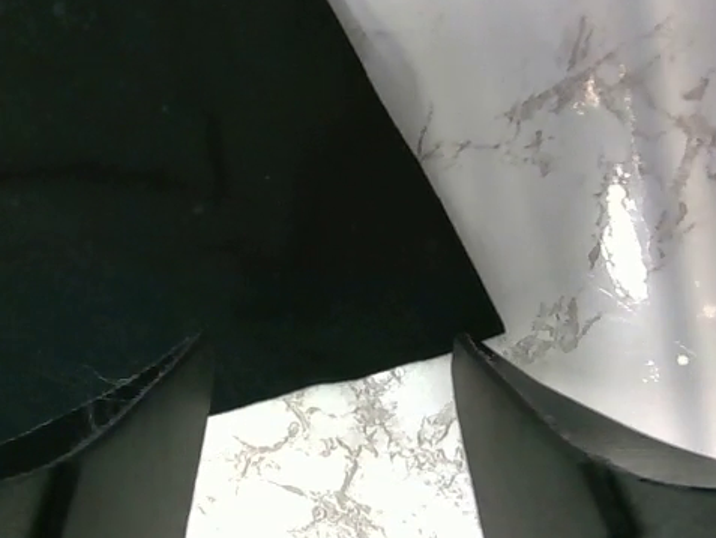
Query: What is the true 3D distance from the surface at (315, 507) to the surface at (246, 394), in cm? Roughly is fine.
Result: 4
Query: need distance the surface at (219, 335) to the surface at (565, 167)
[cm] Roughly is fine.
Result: 10
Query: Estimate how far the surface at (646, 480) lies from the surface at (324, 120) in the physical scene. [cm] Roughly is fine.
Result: 10
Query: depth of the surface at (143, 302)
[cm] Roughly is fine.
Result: 17
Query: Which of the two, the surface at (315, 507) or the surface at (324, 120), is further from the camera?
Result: surface at (315, 507)
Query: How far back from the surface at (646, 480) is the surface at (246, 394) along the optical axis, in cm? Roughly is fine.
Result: 11
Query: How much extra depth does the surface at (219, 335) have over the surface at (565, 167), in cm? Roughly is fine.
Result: 3
